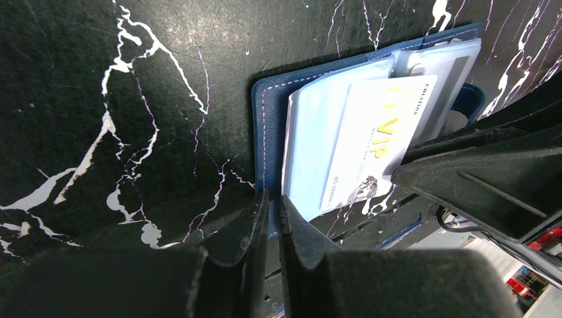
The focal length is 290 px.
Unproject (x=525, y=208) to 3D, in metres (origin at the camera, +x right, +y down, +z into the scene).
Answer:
(0.136, 0.025, 0.154)

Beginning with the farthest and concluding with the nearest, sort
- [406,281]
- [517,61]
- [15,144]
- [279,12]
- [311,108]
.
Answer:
1. [517,61]
2. [311,108]
3. [279,12]
4. [15,144]
5. [406,281]

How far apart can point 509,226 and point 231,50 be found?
7.09 inches

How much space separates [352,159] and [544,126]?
11.4 centimetres

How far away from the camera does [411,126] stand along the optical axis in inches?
6.64

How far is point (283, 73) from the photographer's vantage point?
0.380ft

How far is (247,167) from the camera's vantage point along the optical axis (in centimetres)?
13.5

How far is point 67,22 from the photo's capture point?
0.231 ft

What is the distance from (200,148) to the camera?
114 mm

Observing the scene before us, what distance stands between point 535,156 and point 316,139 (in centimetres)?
10.9

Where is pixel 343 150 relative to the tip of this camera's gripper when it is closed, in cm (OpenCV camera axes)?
(3.8, -2.4, 0.3)

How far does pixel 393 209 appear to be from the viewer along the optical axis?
0.942 ft

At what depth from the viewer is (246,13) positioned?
9.4 centimetres

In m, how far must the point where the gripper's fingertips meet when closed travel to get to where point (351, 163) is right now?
0.050

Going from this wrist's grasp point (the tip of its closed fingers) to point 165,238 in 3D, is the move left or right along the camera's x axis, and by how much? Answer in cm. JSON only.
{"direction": "left", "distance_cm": 4.9}

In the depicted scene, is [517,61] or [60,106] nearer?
[60,106]

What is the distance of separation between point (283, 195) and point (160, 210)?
0.057 m

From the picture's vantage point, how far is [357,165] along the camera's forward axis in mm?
167

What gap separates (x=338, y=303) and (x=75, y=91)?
0.285ft

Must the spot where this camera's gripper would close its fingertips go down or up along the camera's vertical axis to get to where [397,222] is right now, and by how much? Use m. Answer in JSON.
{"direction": "down", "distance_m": 0.050}

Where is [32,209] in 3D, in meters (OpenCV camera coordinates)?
(-0.078, 0.015, 0.091)

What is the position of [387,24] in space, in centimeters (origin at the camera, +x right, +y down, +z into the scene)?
(5.2, -6.4, 13.2)

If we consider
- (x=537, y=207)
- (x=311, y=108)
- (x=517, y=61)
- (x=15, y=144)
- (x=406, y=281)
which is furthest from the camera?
(x=517, y=61)

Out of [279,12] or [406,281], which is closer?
[406,281]

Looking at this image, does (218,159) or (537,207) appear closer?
(218,159)

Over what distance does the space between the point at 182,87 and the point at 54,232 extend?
69 millimetres

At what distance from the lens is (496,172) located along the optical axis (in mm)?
152
